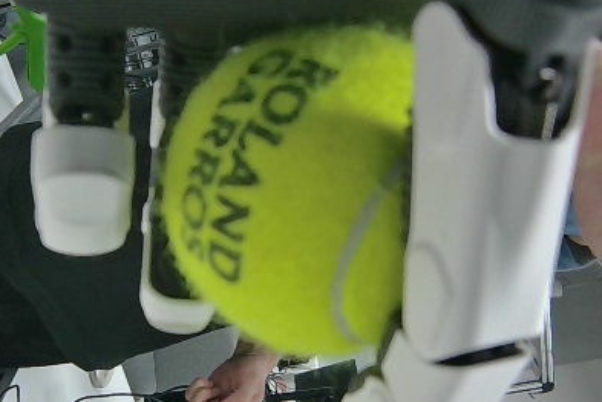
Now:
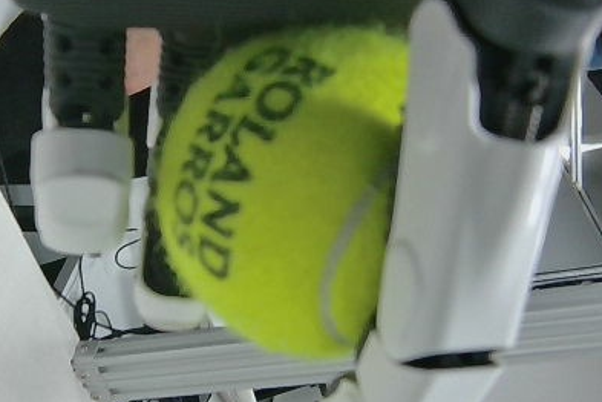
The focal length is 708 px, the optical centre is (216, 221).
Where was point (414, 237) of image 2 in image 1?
moved
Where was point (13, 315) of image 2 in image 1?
out of view
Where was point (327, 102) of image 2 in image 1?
moved
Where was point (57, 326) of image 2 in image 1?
out of view
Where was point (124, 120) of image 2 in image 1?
on the gripper
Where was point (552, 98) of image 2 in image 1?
on the gripper
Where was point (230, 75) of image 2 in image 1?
moved
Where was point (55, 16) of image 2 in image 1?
on the gripper
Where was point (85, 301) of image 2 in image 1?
out of view
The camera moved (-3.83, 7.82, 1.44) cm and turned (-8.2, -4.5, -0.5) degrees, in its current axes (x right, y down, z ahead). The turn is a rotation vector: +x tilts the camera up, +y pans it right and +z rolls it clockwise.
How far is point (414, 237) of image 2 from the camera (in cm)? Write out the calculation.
Same point in image 1: it moved, so can't triangulate
Estimated depth ≈ 8.6 cm
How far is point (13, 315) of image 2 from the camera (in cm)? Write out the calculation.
Same point in image 1: out of view, so can't triangulate
Estimated depth ≈ 62.1 cm
